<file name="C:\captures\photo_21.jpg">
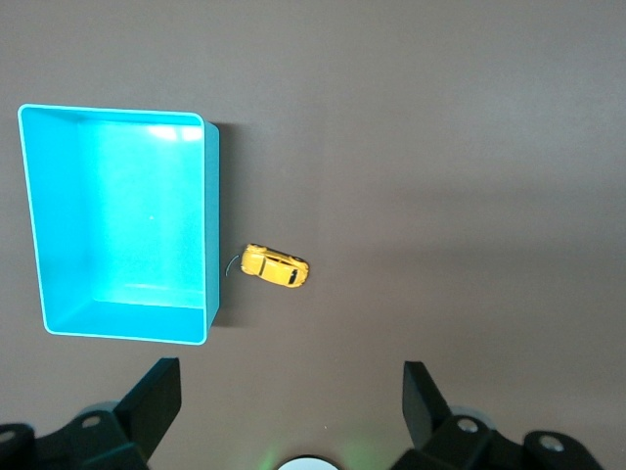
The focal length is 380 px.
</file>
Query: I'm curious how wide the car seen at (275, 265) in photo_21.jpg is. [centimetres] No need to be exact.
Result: approx. 5 cm
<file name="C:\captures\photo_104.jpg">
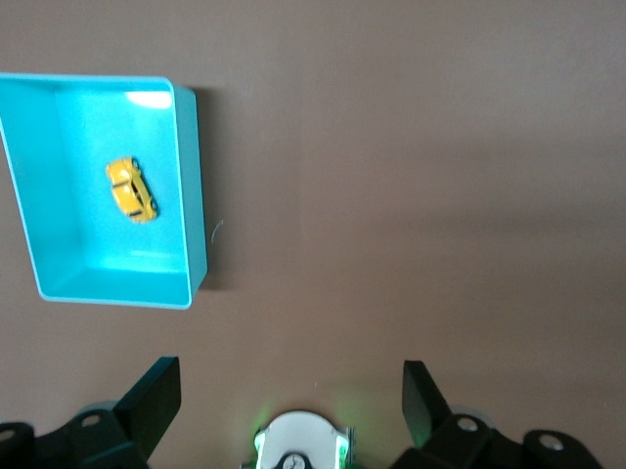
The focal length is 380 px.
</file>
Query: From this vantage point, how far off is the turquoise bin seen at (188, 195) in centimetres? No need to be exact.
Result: approx. 54 cm
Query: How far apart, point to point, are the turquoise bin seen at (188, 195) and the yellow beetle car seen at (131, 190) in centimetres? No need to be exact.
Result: approx. 11 cm
